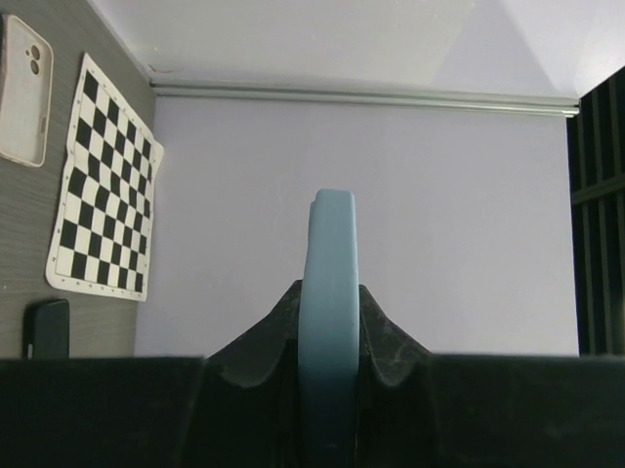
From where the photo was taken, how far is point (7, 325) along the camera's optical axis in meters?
0.48

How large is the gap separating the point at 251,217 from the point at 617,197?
2.28 m

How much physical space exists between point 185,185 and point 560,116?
869mm

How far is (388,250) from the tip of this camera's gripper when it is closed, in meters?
0.77

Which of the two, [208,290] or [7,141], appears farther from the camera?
[208,290]

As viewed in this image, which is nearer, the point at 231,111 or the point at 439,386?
the point at 439,386

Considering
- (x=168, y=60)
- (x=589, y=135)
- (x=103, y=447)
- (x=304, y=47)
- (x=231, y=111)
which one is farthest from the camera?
(x=589, y=135)

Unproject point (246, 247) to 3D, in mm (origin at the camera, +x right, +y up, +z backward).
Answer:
(-138, -28, -903)

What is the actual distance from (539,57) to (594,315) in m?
2.20

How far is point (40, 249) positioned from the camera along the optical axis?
1.745 ft

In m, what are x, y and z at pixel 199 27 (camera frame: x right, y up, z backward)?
(-0.192, 0.354, -0.729)

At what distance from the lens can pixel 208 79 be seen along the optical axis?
91.4cm

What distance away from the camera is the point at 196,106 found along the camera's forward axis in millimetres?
943

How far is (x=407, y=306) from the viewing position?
889 mm

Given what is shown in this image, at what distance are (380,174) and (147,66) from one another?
0.53 metres

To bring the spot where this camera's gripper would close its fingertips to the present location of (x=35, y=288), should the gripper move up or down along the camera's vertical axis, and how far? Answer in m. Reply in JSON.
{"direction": "down", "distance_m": 0.047}

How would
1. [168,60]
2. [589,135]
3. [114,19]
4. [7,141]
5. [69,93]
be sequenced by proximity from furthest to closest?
[589,135], [168,60], [114,19], [69,93], [7,141]

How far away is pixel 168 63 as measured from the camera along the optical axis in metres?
0.85

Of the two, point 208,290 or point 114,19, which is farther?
point 208,290

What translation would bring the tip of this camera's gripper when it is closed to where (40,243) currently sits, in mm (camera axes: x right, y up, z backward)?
(-338, 7, -382)

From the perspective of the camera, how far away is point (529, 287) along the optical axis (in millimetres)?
897

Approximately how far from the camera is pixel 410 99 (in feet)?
3.06

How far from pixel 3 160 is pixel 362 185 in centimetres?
63.8

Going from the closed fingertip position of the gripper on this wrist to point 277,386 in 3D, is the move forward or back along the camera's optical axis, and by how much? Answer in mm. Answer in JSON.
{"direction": "back", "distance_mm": 83}

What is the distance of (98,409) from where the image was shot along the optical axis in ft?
0.11

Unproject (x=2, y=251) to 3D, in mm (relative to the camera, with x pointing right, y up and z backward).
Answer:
(-334, -18, -467)

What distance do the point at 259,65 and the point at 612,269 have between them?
7.802ft
